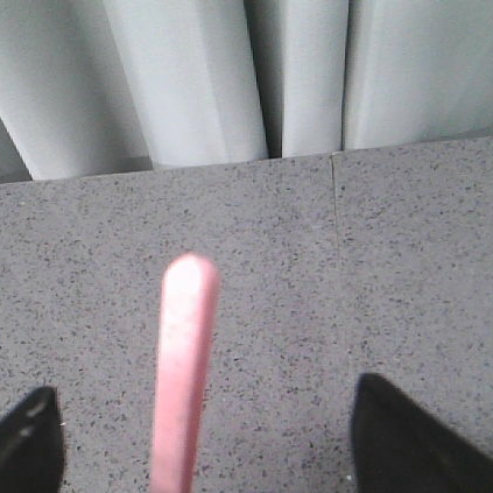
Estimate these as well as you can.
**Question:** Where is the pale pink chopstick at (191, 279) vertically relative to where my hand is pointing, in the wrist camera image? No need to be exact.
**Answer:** Up by 0.04 m

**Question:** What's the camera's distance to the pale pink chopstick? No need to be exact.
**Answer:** 0.08 m

